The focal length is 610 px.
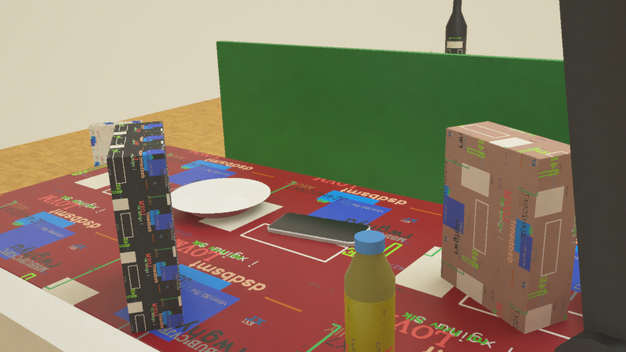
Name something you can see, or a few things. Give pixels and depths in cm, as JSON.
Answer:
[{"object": "bottle", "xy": [369, 297], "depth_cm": 59.8}, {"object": "phone", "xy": [317, 229], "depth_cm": 97.5}, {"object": "box", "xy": [509, 223], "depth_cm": 68.5}]

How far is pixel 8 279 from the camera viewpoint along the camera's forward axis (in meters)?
0.274

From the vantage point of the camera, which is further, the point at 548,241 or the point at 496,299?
the point at 496,299

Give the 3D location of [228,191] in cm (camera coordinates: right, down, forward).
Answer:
(-15.9, 2.8, 116.3)

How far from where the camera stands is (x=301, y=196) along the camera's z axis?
1144mm

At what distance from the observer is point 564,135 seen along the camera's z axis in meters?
1.119

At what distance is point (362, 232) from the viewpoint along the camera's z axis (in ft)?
2.019

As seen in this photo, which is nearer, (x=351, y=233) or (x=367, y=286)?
(x=367, y=286)

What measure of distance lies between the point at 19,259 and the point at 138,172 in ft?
1.257

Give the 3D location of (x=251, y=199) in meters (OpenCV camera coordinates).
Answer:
(-0.111, 0.043, 1.120)

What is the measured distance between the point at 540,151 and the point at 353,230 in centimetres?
37.8

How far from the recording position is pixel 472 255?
0.757 metres

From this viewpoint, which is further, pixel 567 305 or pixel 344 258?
pixel 344 258

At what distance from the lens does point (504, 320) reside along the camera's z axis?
722 mm

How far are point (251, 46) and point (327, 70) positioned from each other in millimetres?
240

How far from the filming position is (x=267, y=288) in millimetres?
816

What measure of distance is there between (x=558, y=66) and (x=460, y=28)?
1146 mm

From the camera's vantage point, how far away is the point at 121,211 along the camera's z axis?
2.214 feet
